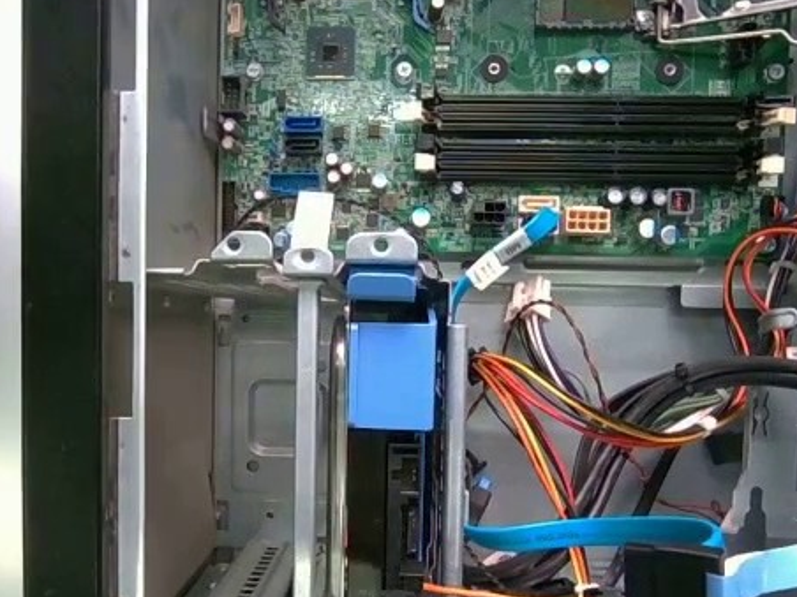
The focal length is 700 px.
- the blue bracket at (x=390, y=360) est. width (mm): 21
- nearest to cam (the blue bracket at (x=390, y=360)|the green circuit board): blue bracket
